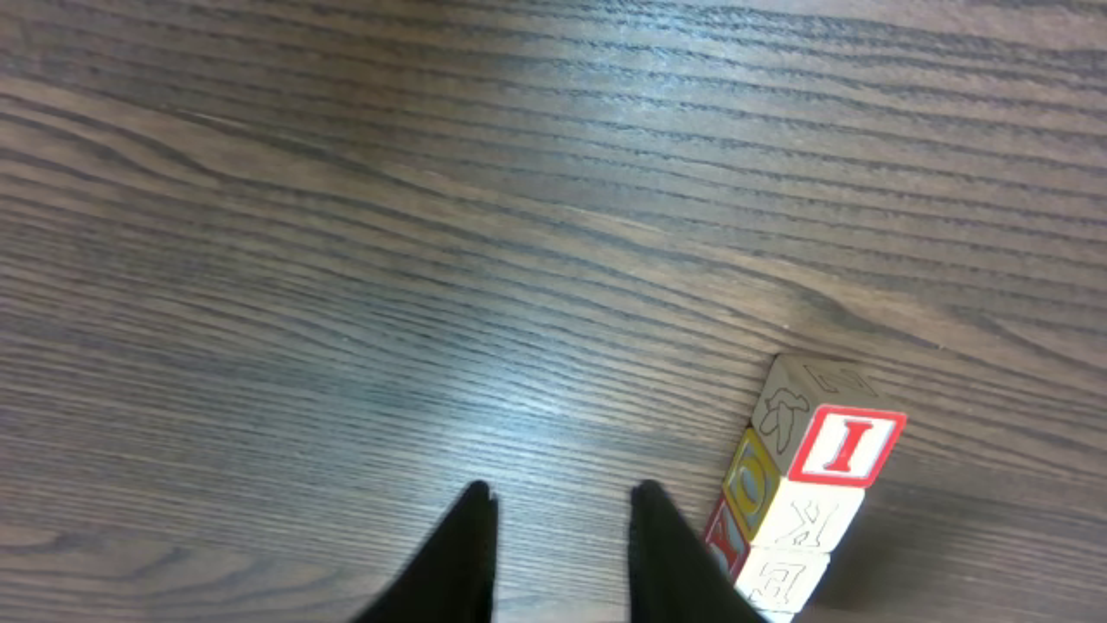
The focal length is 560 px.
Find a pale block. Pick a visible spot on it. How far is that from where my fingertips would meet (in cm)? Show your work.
Where the fingertips would meet: at (549, 511), depth ≈ 9.5 cm
Pale block: at (827, 423), depth ≈ 16.6 cm
Ahead = object depth - fingertip depth = 16.6 - 9.5 = 7.1 cm
Right of the fingertips ≈ 8.2 cm
Down from the fingertips ≈ -0.1 cm
Straight-line distance = √(ahead² + right² + down²) = √(7.1² + 8.2² + (-0.1)²) = 10.8 cm
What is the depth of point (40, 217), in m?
0.16
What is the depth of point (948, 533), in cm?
23.5
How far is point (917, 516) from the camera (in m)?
0.23
